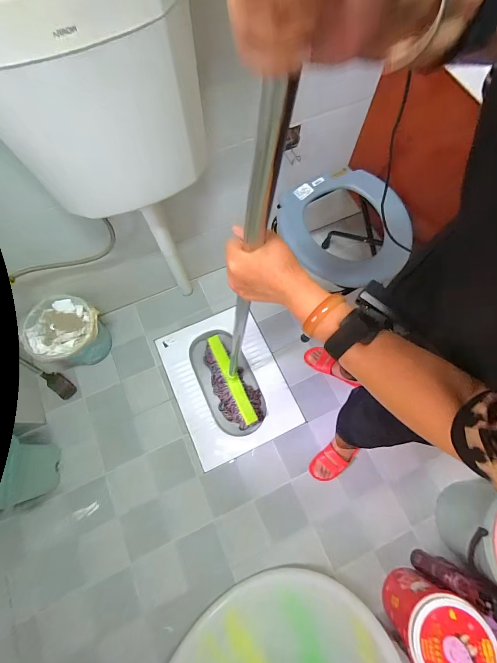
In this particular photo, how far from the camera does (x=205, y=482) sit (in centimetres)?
106.3

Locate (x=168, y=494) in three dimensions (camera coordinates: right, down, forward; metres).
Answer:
(-0.290, 0.588, 1.051)

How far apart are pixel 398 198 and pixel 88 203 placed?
93.5cm

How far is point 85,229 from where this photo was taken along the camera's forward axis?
0.876 metres

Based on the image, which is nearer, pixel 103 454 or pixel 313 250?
pixel 313 250

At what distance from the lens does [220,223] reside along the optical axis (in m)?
1.033

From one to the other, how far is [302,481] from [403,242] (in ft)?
3.031

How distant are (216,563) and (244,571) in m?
0.093

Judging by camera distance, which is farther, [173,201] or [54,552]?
[54,552]

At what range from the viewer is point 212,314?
1.275 m

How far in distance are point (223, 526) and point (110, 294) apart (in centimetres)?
98.1

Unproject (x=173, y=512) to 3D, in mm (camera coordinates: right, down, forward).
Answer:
(-264, 636, 1023)

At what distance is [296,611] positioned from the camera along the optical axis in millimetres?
847

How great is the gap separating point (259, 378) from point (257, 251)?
0.942 meters

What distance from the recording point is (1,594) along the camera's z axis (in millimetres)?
899

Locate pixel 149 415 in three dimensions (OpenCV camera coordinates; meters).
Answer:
(-0.389, 0.332, 1.151)

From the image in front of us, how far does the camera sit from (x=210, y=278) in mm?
1311

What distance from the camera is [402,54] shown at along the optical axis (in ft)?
0.636

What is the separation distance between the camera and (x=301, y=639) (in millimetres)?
809

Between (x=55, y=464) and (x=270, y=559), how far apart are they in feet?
2.703

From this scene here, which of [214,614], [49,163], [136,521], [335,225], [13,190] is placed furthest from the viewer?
[335,225]

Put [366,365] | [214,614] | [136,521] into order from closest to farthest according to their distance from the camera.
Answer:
[366,365] < [214,614] < [136,521]

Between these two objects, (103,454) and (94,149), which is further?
(103,454)
